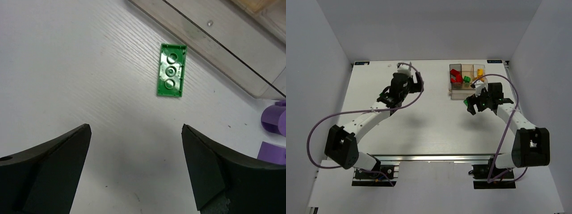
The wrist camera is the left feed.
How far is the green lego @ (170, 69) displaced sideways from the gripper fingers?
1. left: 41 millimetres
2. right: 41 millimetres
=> 2
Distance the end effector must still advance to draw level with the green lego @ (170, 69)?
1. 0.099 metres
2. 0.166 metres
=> 1
